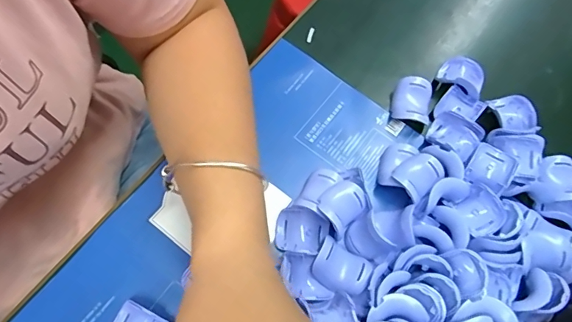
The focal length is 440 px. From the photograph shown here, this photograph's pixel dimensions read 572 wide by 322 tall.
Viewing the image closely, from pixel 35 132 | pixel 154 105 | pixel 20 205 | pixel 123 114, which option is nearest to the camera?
pixel 35 132

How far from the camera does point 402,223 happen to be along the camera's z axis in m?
0.31

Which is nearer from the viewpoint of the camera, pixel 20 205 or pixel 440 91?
pixel 20 205

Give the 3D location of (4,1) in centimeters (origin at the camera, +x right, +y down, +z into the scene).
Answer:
(-12.4, -7.0, 18.8)

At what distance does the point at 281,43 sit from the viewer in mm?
386

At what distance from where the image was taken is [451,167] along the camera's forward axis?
12.71 inches

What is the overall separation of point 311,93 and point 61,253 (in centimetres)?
25.9

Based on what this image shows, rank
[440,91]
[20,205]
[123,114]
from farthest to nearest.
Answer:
[123,114] → [440,91] → [20,205]

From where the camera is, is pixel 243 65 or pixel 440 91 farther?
pixel 440 91

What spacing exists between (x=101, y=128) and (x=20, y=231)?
0.362 feet

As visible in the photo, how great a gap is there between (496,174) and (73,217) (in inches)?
13.52

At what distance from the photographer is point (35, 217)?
13.80 inches

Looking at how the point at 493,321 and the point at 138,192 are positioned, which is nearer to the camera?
the point at 493,321

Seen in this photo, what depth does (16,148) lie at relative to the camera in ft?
0.73

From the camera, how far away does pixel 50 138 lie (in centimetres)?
23.6

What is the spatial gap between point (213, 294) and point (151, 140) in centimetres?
29.2

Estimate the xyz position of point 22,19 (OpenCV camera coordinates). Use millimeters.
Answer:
(-122, -65, 198)

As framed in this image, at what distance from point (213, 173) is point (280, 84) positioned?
170 millimetres

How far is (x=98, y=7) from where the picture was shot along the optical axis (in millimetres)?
257

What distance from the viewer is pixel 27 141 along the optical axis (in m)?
0.23

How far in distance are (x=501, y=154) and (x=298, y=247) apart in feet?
0.56

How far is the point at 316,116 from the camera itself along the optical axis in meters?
0.36

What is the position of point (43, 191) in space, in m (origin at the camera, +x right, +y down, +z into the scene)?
(-0.196, 0.025, 0.349)
